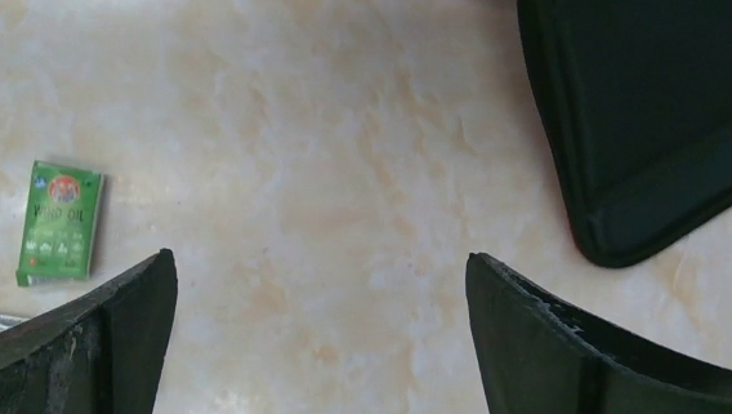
Q: Does the camera see the point at (106, 406) from a shorter distance than the lid @ (704, 57)? True or false?
A: true
Q: Estimate the distance that separates the lid @ (704, 57) and the point at (8, 169). Give it in centimetres.
A: 40.0 centimeters
Q: Report the depth value at the point at (156, 365). Give it in centimetres.
A: 13.1 centimeters
Q: Which one is less deep in the scene, the point at (272, 216) or the point at (679, 246)?
A: the point at (272, 216)
Q: Which of the point at (446, 128) and the point at (8, 169) is the camera farther from?
A: the point at (446, 128)
Q: How far does the camera sit from the point at (708, 231)? Give it in centimetres.
A: 39.6 centimeters
Q: How far do you reckon the point at (106, 406) is from the point at (272, 216)? Give it in centimetres.
A: 23.1 centimeters
